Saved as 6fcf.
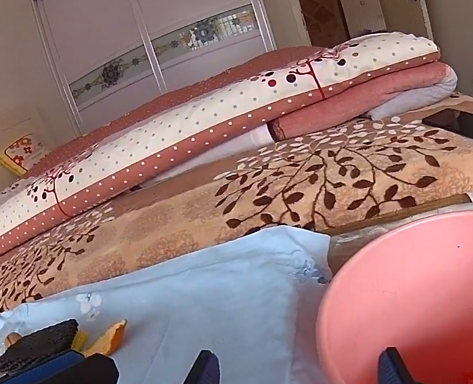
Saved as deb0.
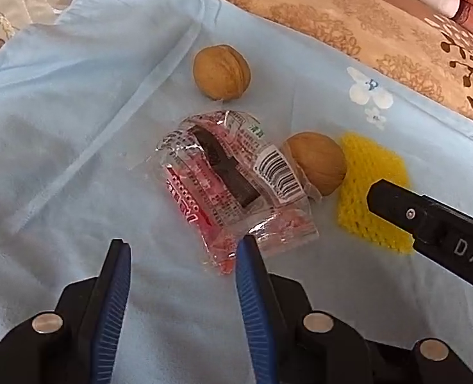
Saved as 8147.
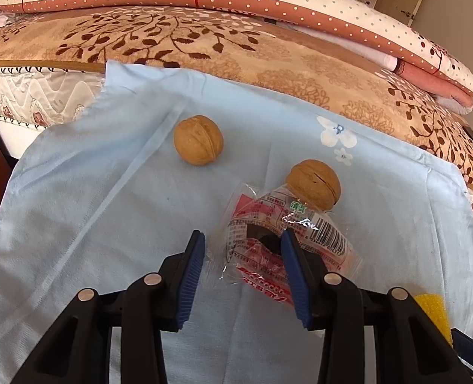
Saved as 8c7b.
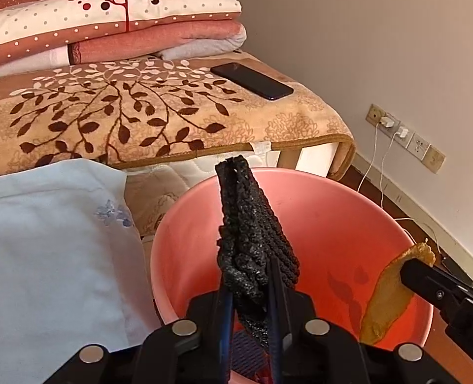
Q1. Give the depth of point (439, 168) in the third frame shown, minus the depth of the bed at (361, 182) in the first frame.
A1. -0.20 meters.

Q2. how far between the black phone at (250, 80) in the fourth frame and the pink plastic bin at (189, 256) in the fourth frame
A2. About 0.37 meters.

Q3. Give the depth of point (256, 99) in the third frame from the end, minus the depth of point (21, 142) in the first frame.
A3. -1.68 meters.

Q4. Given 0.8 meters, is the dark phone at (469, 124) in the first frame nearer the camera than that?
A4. Yes.

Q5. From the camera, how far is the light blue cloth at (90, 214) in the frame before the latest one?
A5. About 0.12 meters.

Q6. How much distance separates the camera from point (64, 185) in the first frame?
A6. About 0.75 meters.

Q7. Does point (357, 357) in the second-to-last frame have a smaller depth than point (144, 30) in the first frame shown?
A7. Yes.

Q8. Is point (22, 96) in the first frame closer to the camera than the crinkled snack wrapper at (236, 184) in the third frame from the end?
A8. No.

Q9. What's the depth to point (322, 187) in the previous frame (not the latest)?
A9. About 0.14 meters.

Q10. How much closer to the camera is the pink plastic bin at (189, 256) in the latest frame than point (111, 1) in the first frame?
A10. 2.16 meters.

